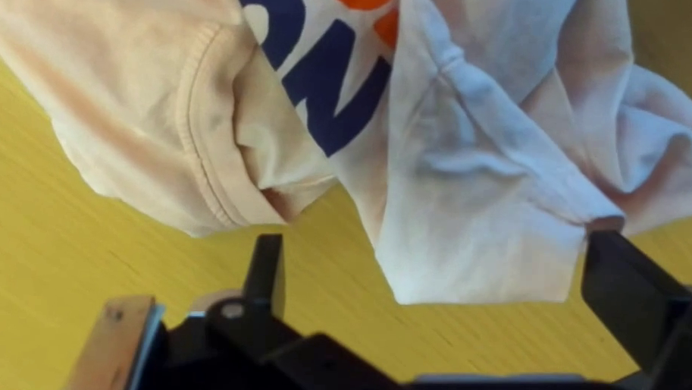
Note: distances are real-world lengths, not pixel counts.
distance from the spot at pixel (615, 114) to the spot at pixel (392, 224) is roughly 8 cm
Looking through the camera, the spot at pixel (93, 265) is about 28 cm away.
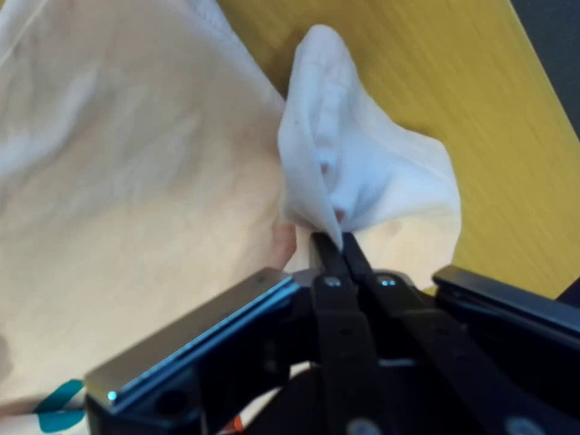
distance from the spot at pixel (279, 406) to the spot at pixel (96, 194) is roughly 13 cm
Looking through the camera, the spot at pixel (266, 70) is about 18 cm away.
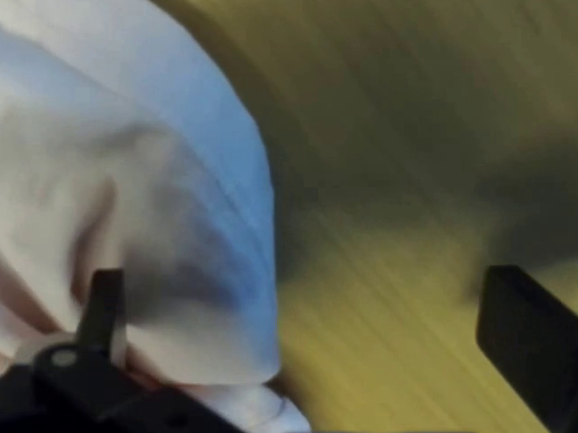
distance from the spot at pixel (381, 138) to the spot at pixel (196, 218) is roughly 5 cm
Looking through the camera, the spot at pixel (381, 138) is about 16 cm away.
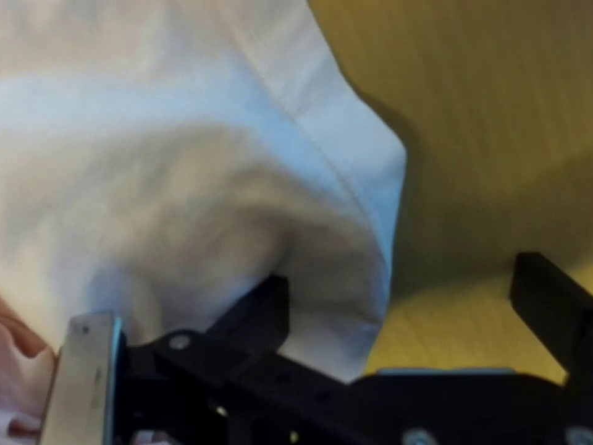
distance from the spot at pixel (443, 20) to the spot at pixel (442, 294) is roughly 9 cm
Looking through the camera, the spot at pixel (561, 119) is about 14 cm away.
